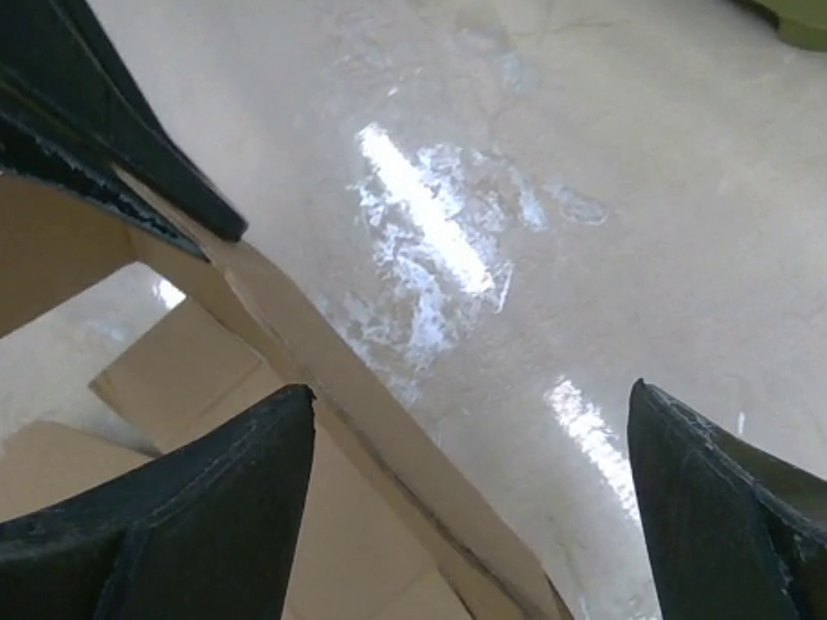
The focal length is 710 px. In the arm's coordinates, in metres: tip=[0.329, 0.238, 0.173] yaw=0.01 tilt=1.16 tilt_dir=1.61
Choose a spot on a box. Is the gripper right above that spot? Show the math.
Box: pixel (417, 586)
Spot straight below the gripper: (495, 459)
Error right in the picture ≈ -0.033 m
Error up in the picture ≈ -0.051 m
Picture right, in the arm's axes = (cos(yaw), sin(yaw)) = (cos(0.01), sin(0.01)) = (1.000, 0.010)
Picture up, in the arm's axes = (-sin(yaw), cos(yaw)) = (-0.010, 1.000)
Move = error right × picture right + error up × picture up = -0.033 × (1.000, 0.010) + (-0.051) × (-0.010, 1.000) = (-0.032, -0.051) m
Goal = tip + move = (0.329, 0.238) + (-0.032, -0.051) = (0.297, 0.187) m
Length of the move = √((-0.032)² + (-0.051)²) = 0.060 m
Lined up (within 0.02 m)? 0.060 ≥ 0.02, so no
